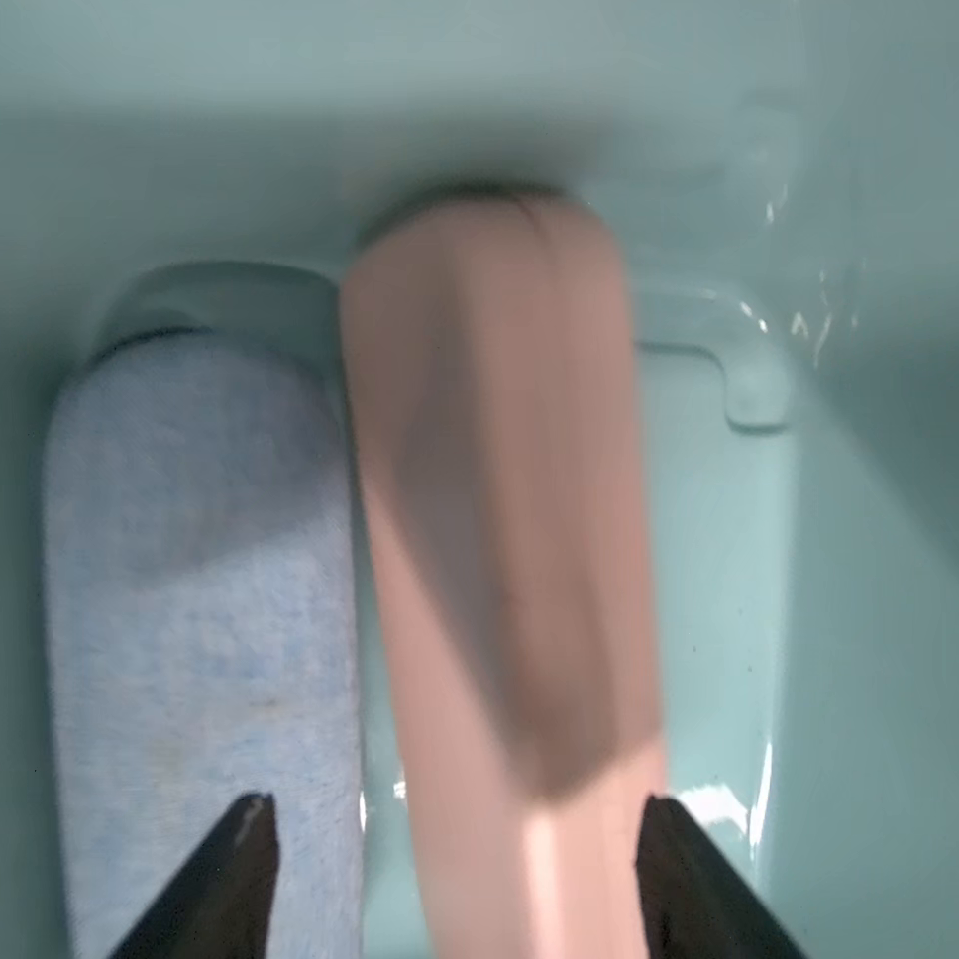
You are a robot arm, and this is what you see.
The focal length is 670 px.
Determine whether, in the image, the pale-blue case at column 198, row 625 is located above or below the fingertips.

above

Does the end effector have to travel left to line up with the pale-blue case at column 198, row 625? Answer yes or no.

yes

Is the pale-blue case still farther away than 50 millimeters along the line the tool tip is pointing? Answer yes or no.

no

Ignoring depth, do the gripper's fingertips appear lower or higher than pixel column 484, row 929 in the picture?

higher

